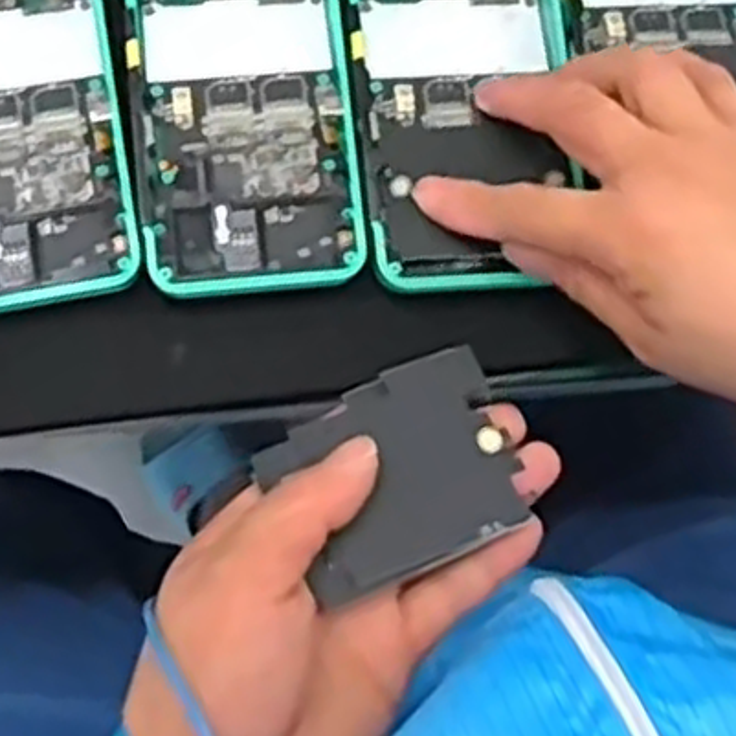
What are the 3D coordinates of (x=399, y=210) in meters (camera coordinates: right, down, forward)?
(0.010, -0.054, 0.391)

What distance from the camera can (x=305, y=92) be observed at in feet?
1.339

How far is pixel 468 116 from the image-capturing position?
0.413 meters

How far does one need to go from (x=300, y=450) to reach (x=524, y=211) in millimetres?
100

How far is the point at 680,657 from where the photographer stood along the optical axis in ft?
0.917

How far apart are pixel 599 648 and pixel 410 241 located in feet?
0.508

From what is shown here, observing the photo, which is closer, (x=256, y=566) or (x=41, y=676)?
(x=256, y=566)

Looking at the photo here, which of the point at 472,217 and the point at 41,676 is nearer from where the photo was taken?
the point at 472,217

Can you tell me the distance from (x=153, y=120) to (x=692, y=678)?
0.808 feet

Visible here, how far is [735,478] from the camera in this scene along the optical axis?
0.621m

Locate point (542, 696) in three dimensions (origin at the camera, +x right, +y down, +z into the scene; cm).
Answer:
(3.8, 7.1, 27.4)

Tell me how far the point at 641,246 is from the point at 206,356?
0.486 feet

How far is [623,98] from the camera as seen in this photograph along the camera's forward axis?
370mm

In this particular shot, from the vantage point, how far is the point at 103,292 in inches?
14.99

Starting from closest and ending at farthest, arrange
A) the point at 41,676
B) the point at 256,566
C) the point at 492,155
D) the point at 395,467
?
the point at 256,566
the point at 395,467
the point at 492,155
the point at 41,676

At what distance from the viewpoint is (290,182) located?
0.398 metres

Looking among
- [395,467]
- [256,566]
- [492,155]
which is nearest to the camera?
[256,566]

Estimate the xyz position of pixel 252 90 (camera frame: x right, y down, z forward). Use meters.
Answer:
(-0.041, -0.100, 0.408)

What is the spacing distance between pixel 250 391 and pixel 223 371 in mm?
12

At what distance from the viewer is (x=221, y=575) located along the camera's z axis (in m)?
0.309

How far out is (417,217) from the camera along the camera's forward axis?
391mm

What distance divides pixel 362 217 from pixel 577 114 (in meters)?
0.079

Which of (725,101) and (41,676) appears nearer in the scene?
(725,101)
